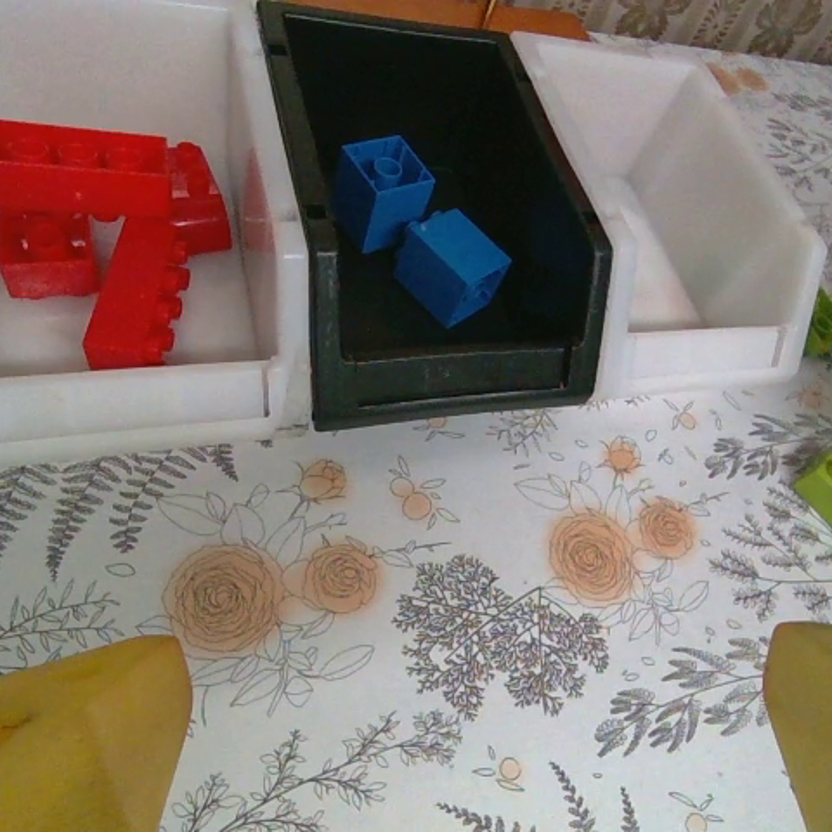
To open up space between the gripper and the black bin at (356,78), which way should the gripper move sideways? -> Right.
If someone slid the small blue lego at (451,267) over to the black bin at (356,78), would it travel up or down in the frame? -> Up.
